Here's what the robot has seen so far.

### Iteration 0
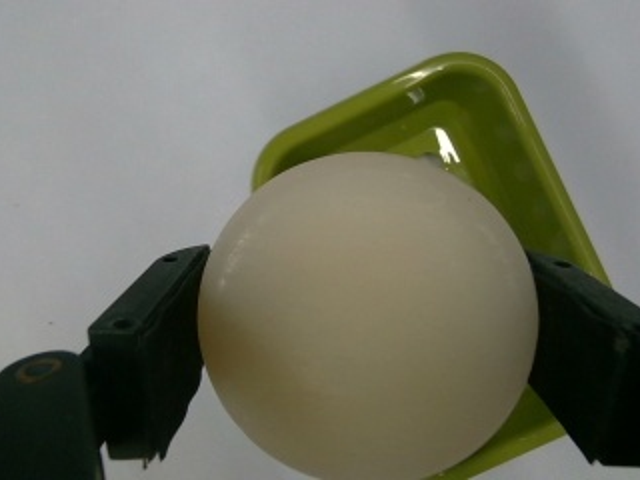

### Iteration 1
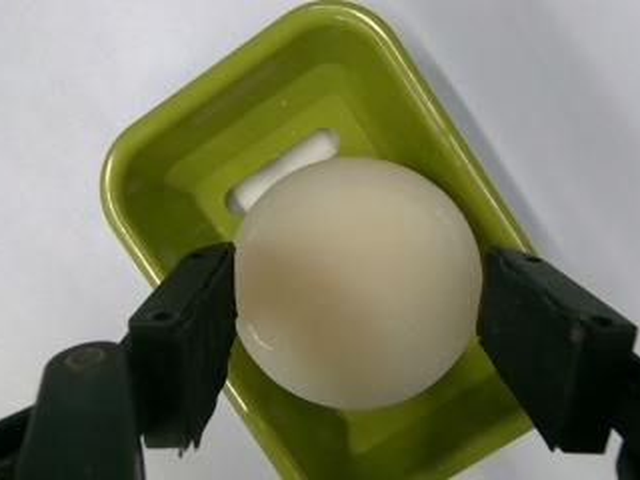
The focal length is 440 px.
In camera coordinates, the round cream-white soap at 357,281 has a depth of 4 inches.
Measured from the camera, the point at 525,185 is 6 inches away.
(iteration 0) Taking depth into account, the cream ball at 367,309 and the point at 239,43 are 6 inches apart.
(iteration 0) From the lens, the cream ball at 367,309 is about 3 inches away.
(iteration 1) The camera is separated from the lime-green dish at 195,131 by 5 inches.
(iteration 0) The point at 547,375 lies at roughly 3 inches from the camera.
